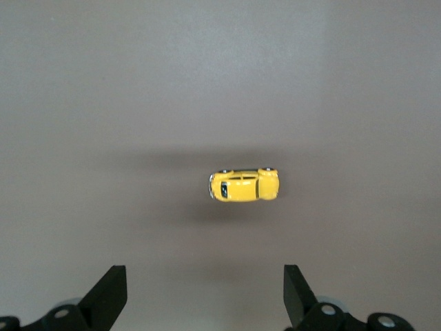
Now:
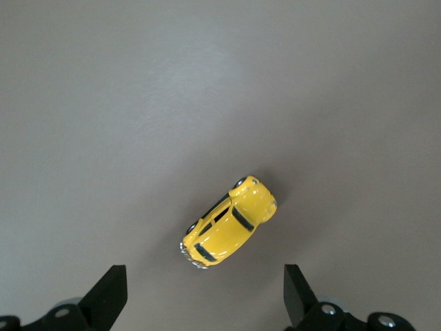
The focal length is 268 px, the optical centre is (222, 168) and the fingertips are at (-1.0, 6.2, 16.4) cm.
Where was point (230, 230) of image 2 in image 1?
[248, 189]
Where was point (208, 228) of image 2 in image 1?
[237, 179]
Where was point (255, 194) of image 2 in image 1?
[271, 181]
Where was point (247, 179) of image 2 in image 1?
[274, 171]
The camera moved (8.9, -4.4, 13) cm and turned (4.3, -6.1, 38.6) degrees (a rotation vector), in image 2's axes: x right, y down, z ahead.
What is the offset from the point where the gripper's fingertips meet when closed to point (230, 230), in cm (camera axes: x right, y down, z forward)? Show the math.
Same point in image 1: (248, 189)
Lens distortion: small
Without the rotation = (248, 189) rotated by (-4.3, 6.1, -38.6) degrees = (290, 178)
Disparity in x = 290 − 230 = 60 px
Pixels from centre = 290 − 222 = 68 px
Depth = (focal length × move right − pixels from centre × move ahead) / disparity = (268 × 8.9 − 68 × 13) / 60 = (2385.2 − 884) / 60 = 1501.2 / 60 = 25.0 cm
Right of the camera = (x − centre x) × depth / focal length = (230 − 222) × 25.0 / 268 = 0.7 cm
Down from the camera = (y − centre y) × depth / focal length = (230 − 168) × 25.0 / 268 = 5.8 cm
From the fingertips = (right, down, depth) − fingertips = (0.7, 5.8, 25.0) − (-1.0, 6.2, 16.4) = (1.7, -0.4, 8.6) cm
Between the fingers? no
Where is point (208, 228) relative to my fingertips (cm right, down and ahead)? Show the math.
Same point in image 1: (237, 179)
Lens distortion: small
Without the rotation = (237, 179) rotated by (-4.3, 6.1, -38.6) degrees = (274, 177)
Disparity in x = 274 − 208 = 66 px
Pixels from centre = 274 − 222 = 52 px
Depth = (focal length × move right − pixels from centre × move ahead) / disparity = (268 × 8.9 − 52 × 13) / 66 = (2385.2 − 676) / 66 = 1709.2 / 66 = 25.9 cm
Right of the camera = (x − centre x) × depth / focal length = (208 − 222) × 25.9 / 268 = -1.4 cm
Down from the camera = (y − centre y) × depth / focal length = (228 − 168) × 25.9 / 268 = 5.8 cm
From the fingertips = (right, down, depth) − fingertips = (-1.4, 5.8, 25.9) − (-1.0, 6.2, 16.4) = (-0.4, -0.4, 9.5) cm
Between the fingers? no
